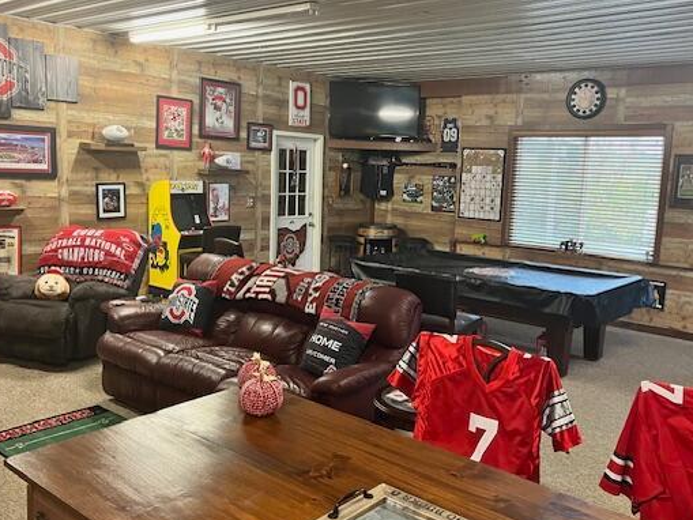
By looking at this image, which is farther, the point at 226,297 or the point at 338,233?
the point at 338,233

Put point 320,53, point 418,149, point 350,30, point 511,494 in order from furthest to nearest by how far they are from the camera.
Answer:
point 418,149
point 320,53
point 350,30
point 511,494

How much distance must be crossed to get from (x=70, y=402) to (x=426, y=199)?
19.0 feet

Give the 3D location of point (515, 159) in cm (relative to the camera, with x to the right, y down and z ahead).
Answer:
(210, -125, 800)

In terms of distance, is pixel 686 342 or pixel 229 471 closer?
pixel 229 471

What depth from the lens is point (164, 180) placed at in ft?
22.9

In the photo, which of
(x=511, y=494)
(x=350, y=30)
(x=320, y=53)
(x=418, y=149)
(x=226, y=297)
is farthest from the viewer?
(x=418, y=149)

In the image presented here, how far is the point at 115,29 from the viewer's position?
20.3ft

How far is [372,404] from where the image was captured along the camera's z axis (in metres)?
3.42

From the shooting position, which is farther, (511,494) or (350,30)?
(350,30)

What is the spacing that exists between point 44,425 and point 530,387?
308cm

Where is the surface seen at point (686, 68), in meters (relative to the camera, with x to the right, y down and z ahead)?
(3.51, -1.97, 6.58)

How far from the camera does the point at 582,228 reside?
7.57 m

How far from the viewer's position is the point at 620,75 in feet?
23.2

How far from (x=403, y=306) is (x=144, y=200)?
4.07 m

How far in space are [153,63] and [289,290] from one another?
12.5 feet

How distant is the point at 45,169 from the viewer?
19.8 ft

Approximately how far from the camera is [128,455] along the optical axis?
179 cm

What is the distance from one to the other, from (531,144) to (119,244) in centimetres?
496

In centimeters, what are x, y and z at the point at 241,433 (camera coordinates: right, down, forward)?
(-32, 52, 196)

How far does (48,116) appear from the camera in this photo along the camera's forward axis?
237 inches

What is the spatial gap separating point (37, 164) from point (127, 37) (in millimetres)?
1587

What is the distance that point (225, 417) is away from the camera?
208cm
